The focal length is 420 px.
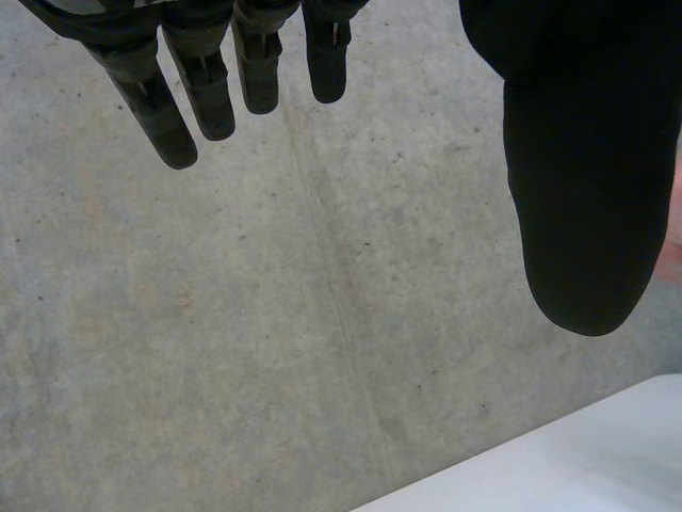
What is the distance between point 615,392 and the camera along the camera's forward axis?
858mm

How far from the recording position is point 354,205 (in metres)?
0.761

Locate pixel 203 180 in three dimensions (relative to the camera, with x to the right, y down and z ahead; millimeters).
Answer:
(-233, -132, 698)

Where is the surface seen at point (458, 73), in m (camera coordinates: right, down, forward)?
(0.238, -0.381, 0.849)

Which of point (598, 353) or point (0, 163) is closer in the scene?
point (0, 163)

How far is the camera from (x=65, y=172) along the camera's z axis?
0.647 metres

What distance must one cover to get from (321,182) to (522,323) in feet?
1.569

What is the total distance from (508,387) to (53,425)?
30.20 inches

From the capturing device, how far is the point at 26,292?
2.031 ft

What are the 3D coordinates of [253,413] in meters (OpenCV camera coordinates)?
(-0.145, 0.250, 0.678)

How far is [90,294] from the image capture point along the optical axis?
63.9cm

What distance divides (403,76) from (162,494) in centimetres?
83.8

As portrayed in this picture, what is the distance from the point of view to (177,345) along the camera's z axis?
66.2 centimetres

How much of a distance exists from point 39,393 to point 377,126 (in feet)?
2.310

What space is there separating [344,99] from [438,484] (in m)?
0.699

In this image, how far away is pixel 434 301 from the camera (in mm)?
779

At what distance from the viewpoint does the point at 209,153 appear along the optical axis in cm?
70.5

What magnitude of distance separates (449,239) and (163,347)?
53.7 cm

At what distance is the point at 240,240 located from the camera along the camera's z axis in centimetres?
70.4
